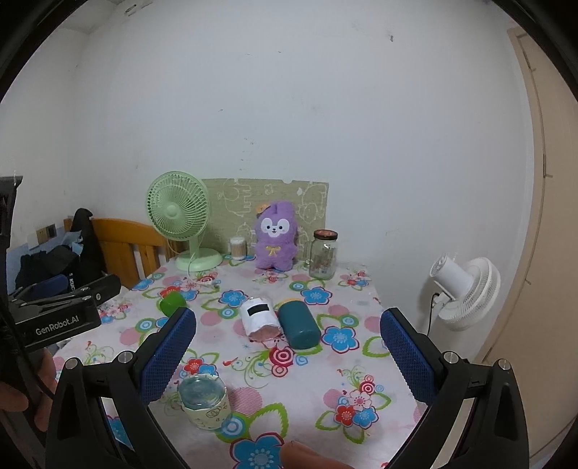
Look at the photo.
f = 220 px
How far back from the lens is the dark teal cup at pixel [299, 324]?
Somewhere near 400 mm.

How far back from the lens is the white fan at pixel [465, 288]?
Somewhere near 572 mm.

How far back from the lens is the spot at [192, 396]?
Somewhere near 216 mm.

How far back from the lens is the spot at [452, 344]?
Somewhere near 905 mm.

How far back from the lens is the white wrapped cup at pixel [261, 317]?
Somewhere near 401 mm.

